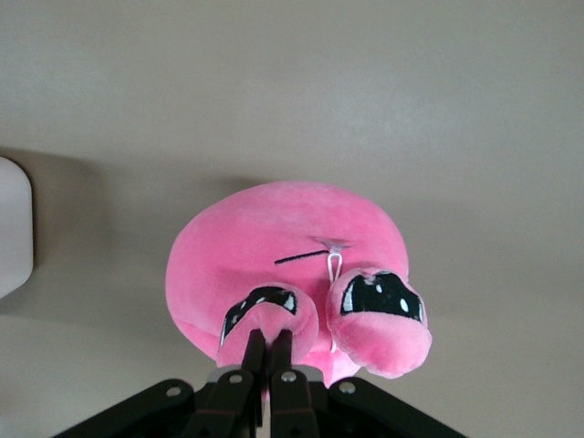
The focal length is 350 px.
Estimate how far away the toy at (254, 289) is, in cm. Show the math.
Real span ≈ 17.1 cm
Opposite edges: (167, 300), (407, 270)
Span in the image = √((407 - 167)² + (300 - 270)²) = 242 px
Depth = focal length · real span / span in the image = 350 · 17.1 / 242 = 24.7 cm
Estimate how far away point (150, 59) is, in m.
0.454
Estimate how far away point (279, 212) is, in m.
0.250
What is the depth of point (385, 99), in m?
0.457
